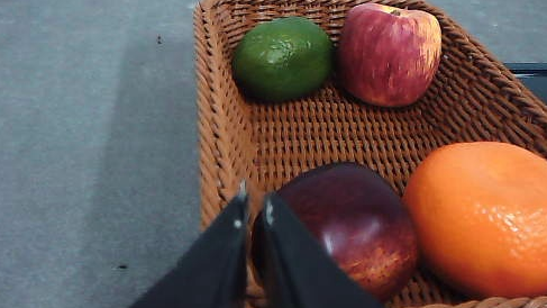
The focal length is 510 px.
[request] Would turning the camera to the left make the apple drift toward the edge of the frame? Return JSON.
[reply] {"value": "yes"}
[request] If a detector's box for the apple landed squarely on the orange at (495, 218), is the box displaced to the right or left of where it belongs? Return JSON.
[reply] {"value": "right"}
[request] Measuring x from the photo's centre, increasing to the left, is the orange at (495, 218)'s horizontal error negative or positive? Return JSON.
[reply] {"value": "negative"}
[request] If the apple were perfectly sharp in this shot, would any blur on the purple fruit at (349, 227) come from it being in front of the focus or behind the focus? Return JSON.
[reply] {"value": "in front of the focus"}
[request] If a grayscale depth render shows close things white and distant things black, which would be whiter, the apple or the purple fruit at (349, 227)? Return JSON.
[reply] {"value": "the purple fruit"}
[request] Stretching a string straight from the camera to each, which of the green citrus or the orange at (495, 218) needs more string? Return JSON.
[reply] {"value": "the green citrus"}
